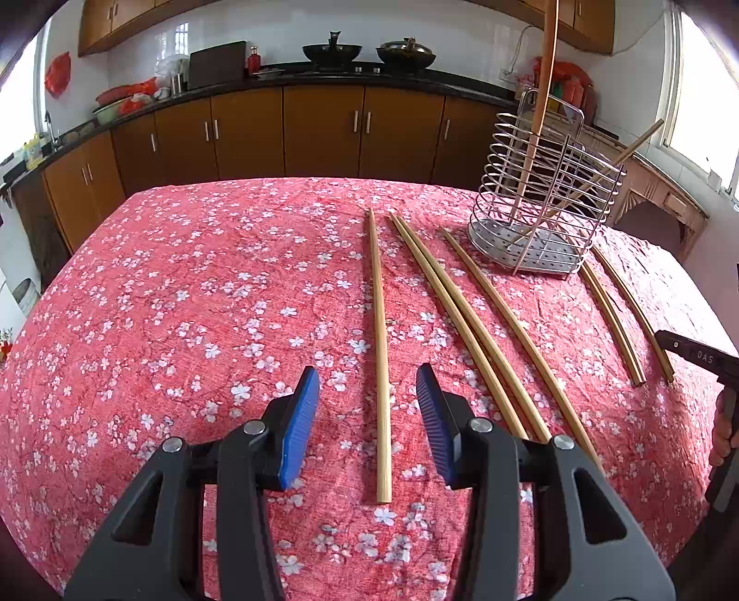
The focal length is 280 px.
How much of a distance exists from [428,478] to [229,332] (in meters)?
0.149

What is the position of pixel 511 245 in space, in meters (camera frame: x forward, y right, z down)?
(0.267, 0.149, -0.058)

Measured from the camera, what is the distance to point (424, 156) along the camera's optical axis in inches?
50.93

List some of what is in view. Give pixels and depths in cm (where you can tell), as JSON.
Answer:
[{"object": "wire utensil holder", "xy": [522, 245]}, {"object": "single chopstick", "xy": [376, 300], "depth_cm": 19.9}, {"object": "red flowered tablecloth", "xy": [208, 300], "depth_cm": 19.0}]

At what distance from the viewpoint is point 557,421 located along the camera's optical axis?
142mm

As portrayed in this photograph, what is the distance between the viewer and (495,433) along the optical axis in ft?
0.232

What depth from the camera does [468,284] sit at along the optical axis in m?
0.229

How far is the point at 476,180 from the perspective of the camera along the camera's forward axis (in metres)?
1.381

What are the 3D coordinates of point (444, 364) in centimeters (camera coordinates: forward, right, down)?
(17.1, 4.7, 4.0)

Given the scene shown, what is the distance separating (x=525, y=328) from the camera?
0.198m

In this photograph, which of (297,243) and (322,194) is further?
(322,194)

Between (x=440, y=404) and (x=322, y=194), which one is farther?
(x=322, y=194)

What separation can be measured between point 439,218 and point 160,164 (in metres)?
1.681

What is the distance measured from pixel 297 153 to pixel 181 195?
1.109 metres

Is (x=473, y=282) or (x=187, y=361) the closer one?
(x=187, y=361)

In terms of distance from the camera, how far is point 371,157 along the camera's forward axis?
1295 millimetres

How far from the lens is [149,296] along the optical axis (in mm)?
186

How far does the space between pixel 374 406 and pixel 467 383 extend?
0.193 feet
